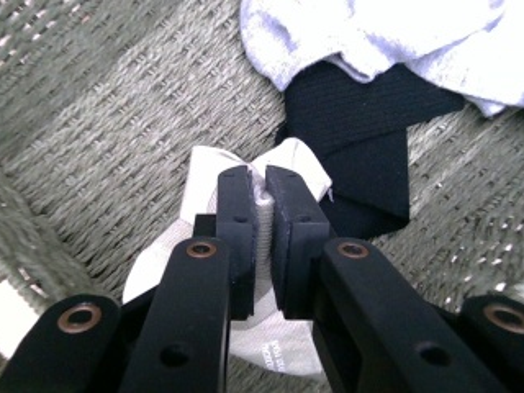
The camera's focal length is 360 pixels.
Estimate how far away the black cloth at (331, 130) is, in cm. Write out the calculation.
Actual size ≈ 7.5 cm
Edge pixels: (285, 109), (407, 167)
Size in pixels = √((407 − 285)² + (167 − 109)²) = 135 px
Distance = focal length × actual size / size in pixels = 360 × 7.5 / 135 = 20.0 cm
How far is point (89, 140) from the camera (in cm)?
21.1
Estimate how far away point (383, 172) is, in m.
0.196
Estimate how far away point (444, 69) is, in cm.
19.1
